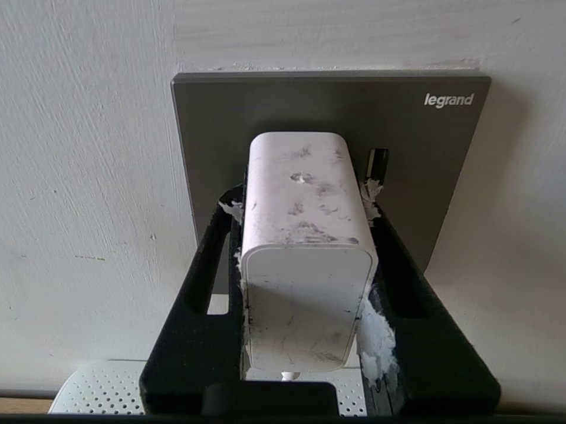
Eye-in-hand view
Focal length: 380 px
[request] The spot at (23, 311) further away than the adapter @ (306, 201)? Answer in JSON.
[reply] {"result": true}
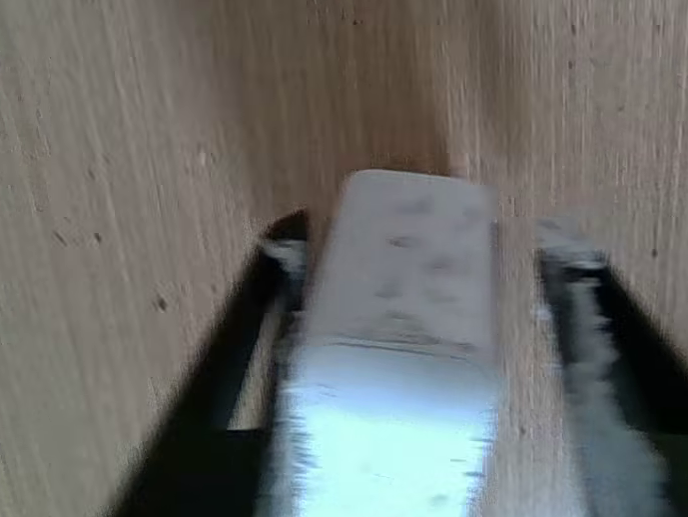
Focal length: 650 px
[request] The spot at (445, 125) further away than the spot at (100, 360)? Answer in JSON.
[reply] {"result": false}
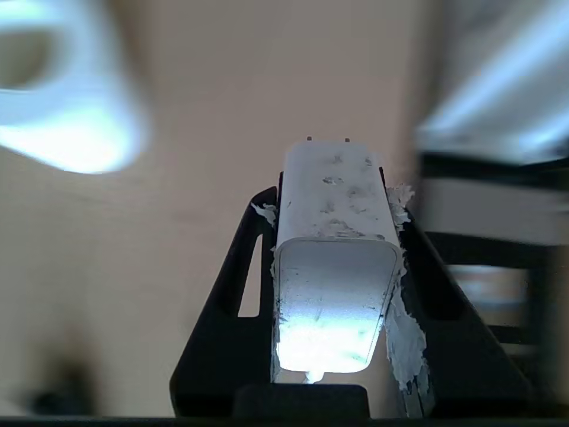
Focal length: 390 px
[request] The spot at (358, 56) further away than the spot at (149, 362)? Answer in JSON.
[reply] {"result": true}
